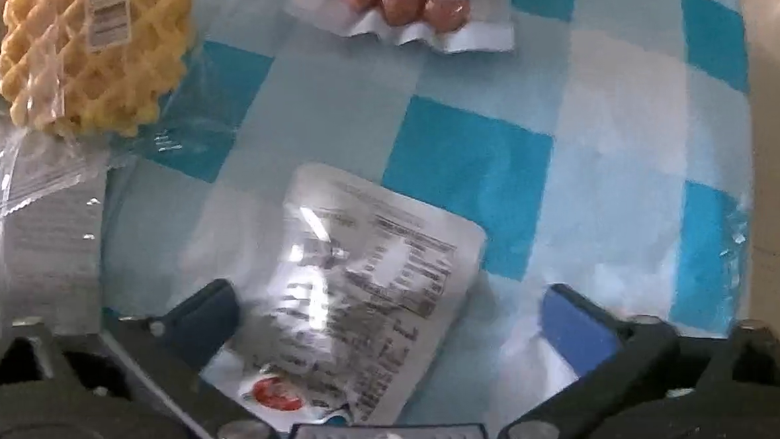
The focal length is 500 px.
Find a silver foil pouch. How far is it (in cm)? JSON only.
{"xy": [356, 281], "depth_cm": 15.2}
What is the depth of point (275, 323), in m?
0.147
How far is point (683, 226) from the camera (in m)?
0.156
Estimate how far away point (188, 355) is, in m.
0.099
